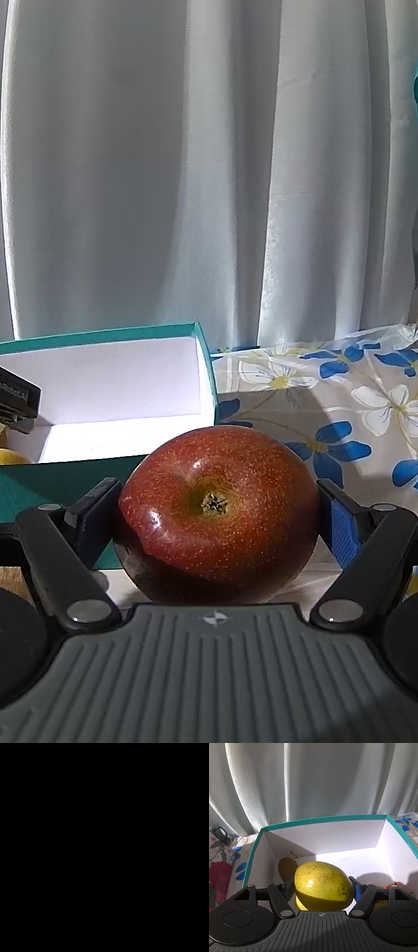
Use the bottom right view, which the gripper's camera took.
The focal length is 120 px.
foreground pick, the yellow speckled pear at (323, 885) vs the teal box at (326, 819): the yellow speckled pear
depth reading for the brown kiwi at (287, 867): 25.0 cm
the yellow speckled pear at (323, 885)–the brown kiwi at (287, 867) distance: 16.5 cm
